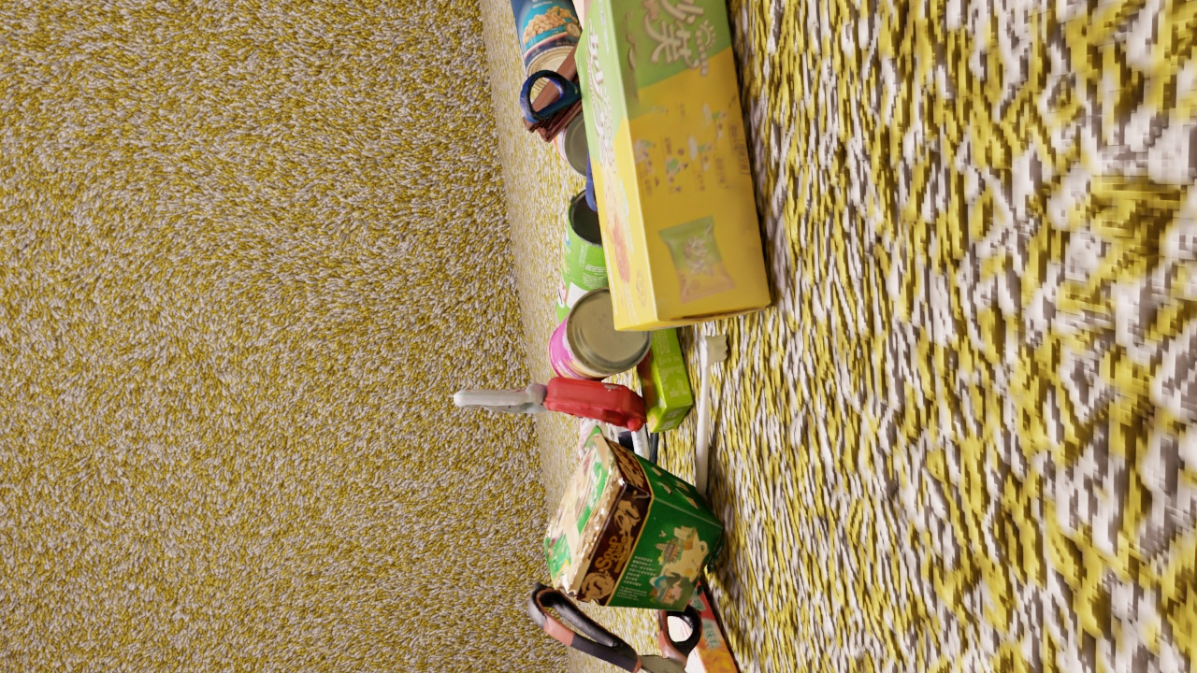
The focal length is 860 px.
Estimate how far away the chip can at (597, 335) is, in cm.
76.6
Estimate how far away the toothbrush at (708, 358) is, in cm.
63.8
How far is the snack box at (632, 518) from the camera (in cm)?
69.2
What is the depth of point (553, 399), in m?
0.789
